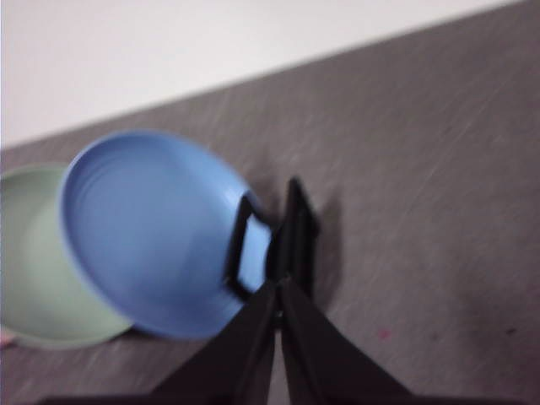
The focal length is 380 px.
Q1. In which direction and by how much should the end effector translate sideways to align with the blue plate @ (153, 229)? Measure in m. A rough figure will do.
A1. 0.11 m left

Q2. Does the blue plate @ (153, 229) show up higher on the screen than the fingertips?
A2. yes

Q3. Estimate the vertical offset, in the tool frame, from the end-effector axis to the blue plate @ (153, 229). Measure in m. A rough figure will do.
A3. 0.07 m down

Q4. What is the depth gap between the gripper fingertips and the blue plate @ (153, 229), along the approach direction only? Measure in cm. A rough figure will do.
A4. approx. 21 cm

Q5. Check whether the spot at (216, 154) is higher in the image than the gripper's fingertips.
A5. yes

